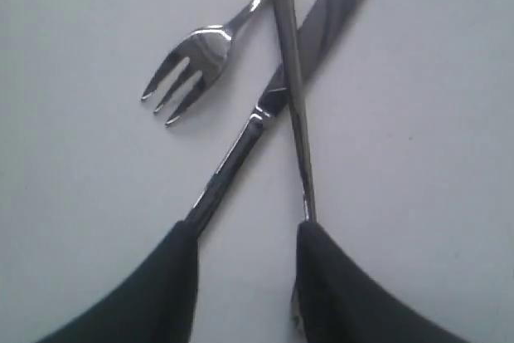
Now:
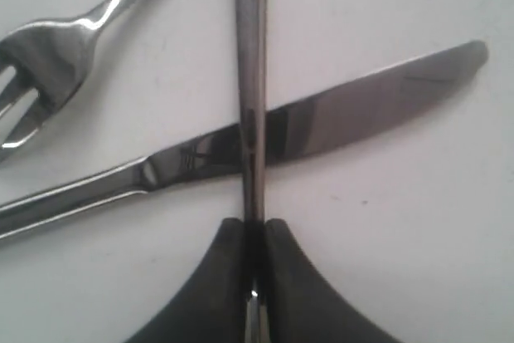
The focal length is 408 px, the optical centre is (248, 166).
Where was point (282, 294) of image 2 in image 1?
on the gripper
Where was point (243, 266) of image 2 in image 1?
on the gripper
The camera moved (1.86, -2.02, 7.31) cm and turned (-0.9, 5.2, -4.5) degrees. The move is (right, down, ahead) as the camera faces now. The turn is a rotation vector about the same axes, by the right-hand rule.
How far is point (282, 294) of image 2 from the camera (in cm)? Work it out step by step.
Same point in image 1: it moves with the camera, so can't triangulate
Estimated depth ≈ 8.5 cm
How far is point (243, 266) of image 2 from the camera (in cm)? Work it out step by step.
Same point in image 1: it moves with the camera, so can't triangulate
Estimated depth ≈ 10.6 cm
